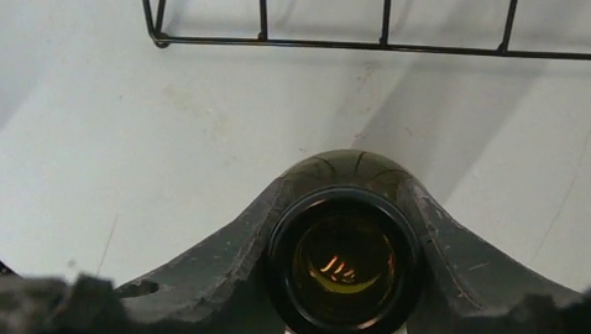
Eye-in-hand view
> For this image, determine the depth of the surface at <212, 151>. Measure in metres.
0.395 meters
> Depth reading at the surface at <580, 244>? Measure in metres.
0.358 meters
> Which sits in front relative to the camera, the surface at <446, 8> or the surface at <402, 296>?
The surface at <402, 296>
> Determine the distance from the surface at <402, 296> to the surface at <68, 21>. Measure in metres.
0.391 meters
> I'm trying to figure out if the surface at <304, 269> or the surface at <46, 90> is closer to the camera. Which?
The surface at <304, 269>
